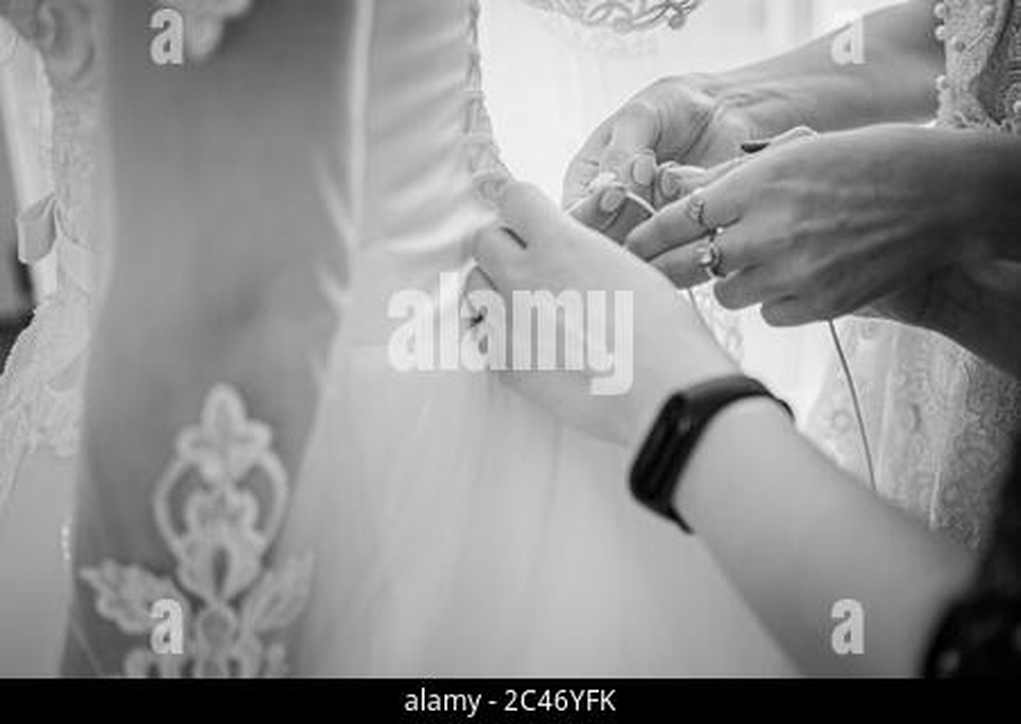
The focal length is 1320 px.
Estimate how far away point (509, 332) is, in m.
0.517
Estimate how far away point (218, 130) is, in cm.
40.6
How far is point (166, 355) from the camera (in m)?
0.412
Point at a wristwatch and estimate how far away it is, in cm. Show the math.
Pixel: (684, 439)
Endpoints: (638, 500), (733, 377)
Size in the image = √((733 − 638)² + (500 − 377)²) = 155 px
True size ≈ 5.3 cm
Distance from the camera = focal length × true size ÷ size in the image = 1320 × 5.3 ÷ 155 = 45.1 cm
